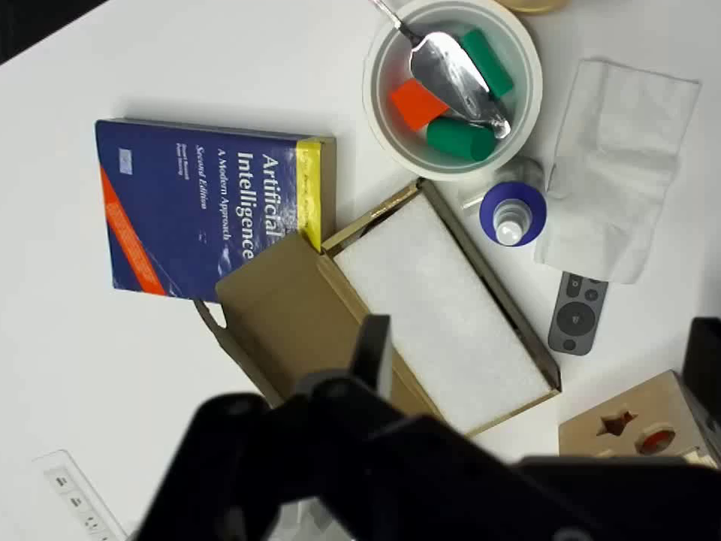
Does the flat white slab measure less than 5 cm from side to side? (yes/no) No
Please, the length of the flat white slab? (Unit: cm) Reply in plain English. Estimated 23.6 cm.
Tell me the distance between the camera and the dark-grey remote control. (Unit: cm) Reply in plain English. Around 57.0 cm.
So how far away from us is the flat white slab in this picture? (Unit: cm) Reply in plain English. I'd estimate 55.5 cm.
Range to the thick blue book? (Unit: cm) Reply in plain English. 56.7 cm or so.
